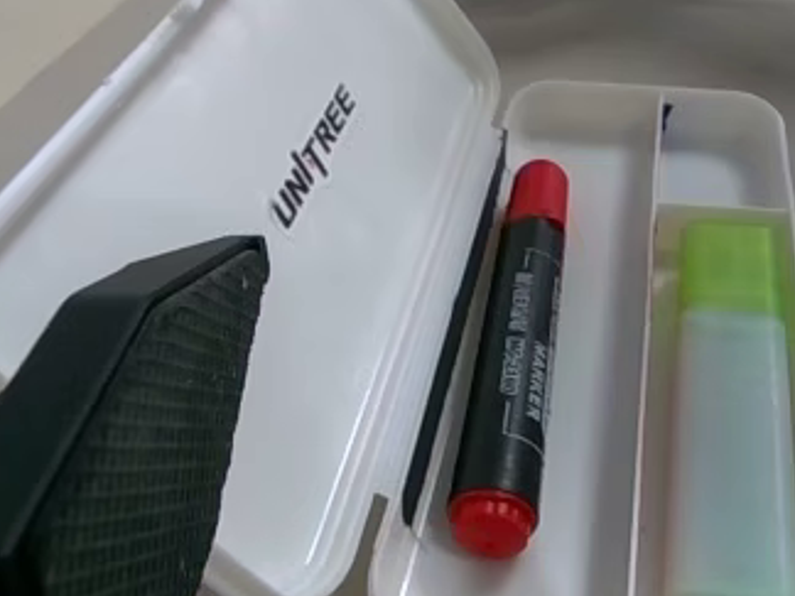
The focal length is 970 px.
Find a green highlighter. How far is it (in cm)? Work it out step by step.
Pixel: (737, 430)
Edge pixels: (673, 450), (793, 450)
Size in pixels = 793 - 673 = 120 px
Actual size: about 2.5 cm
Distance from the camera = focal length * actual size / size in pixels = 970 * 2.5 / 120 = 20.2 cm
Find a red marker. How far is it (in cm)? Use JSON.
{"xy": [504, 361], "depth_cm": 20.9}
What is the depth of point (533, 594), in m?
0.18
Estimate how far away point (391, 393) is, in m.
0.21
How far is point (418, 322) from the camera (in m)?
0.22
